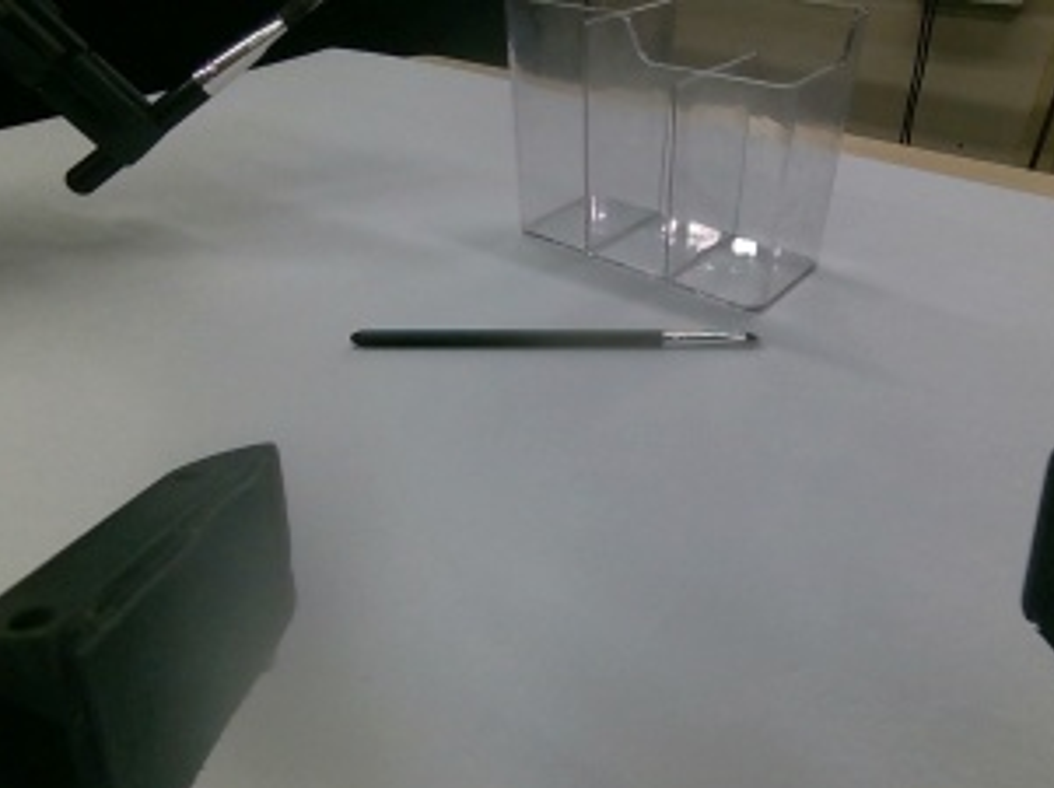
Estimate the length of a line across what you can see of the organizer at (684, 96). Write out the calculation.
True size: about 13.0 cm
Edge pixels: (519, 149), (834, 158)
Apparent size = sqrt((834 - 519)^2 + (158 - 149)^2) = 315 px
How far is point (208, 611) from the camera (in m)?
0.070
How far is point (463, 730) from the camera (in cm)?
16.2
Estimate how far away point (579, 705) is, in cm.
16.6
